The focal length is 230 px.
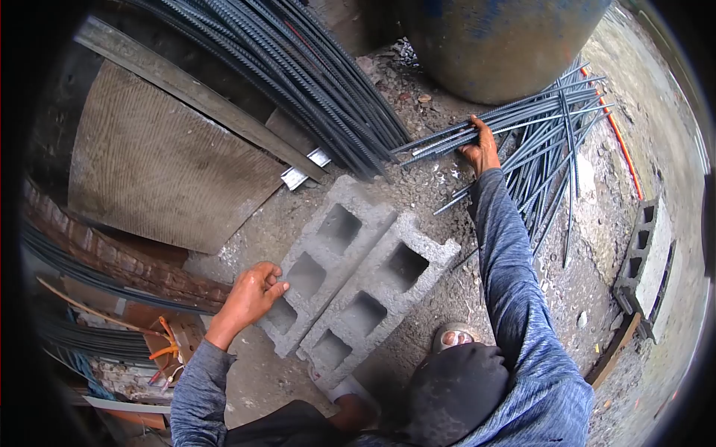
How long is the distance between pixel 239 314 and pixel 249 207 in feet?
1.24

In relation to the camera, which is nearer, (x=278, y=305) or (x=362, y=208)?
(x=362, y=208)

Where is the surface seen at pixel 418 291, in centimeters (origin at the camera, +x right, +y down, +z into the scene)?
(8.2, 11.4, 37.2)

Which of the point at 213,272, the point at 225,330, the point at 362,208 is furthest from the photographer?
the point at 213,272

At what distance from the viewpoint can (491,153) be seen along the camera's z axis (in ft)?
1.43

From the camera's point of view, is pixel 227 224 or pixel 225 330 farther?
pixel 227 224

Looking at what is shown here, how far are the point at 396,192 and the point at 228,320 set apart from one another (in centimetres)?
47.6

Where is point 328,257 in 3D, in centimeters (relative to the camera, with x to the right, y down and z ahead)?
(-7.5, 5.9, 40.3)

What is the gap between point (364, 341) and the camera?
382 mm

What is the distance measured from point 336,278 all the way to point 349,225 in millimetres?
149

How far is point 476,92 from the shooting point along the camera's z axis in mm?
467

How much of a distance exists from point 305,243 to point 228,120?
0.884 ft

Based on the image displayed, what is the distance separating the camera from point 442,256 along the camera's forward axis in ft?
1.20

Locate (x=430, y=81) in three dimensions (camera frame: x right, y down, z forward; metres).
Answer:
(0.173, -0.409, 0.547)

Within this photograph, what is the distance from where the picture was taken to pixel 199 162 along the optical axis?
39.1 centimetres

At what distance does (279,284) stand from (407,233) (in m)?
0.25

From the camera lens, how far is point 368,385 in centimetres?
54.2

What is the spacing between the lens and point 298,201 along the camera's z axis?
0.61 meters

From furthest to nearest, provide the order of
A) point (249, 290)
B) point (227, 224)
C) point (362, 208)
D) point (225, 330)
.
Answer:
point (227, 224) > point (362, 208) > point (249, 290) > point (225, 330)

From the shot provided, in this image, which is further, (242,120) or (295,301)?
(295,301)

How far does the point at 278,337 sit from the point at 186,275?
262 mm

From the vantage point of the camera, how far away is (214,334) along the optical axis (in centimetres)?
26.1

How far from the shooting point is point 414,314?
0.55 metres
